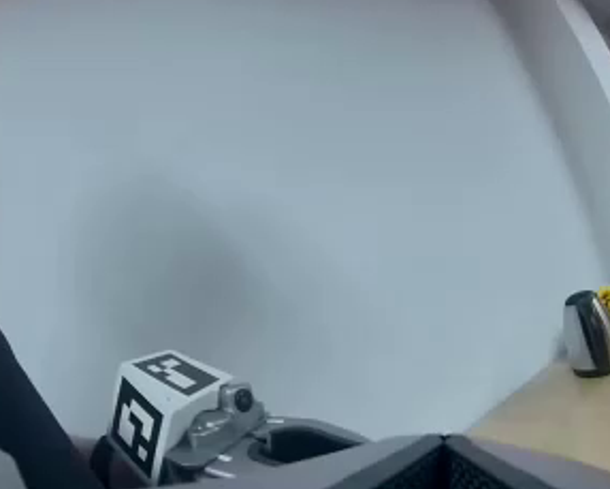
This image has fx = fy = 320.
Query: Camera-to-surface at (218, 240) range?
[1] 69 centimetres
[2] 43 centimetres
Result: [1] 69 centimetres
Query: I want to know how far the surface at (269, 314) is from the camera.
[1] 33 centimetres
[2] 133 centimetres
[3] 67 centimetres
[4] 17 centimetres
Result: [3] 67 centimetres
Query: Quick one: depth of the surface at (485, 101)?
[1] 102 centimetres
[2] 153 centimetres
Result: [1] 102 centimetres
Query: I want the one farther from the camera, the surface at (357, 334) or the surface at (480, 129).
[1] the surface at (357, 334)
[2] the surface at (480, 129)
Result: [2] the surface at (480, 129)
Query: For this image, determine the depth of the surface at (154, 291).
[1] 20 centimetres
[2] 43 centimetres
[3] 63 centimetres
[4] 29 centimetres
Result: [3] 63 centimetres
